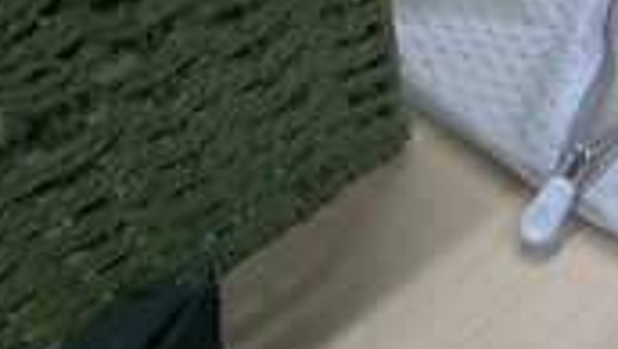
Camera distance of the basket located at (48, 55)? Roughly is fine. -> 149 mm
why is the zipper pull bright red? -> it isn't red, the zipper pull is a pale whitish blue.
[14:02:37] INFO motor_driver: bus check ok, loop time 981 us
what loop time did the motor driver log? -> 981 us
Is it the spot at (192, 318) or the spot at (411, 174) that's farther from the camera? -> the spot at (411, 174)
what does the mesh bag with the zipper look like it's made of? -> it looks like a pale synthetic mesh fabric.
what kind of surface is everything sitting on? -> a light wood surface
